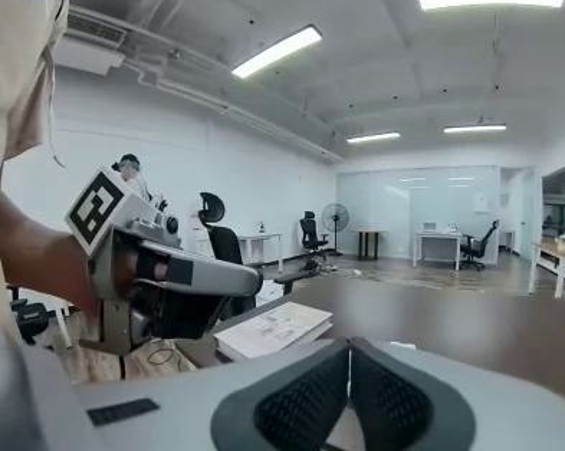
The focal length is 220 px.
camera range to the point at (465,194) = 3720 millimetres
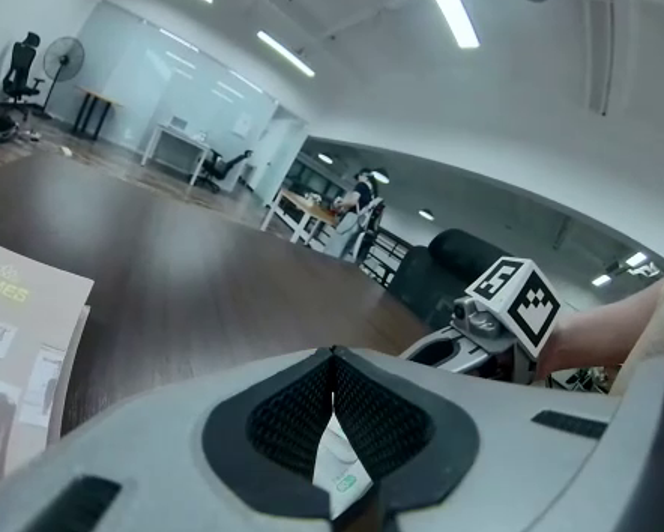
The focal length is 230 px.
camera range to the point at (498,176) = 2093 millimetres
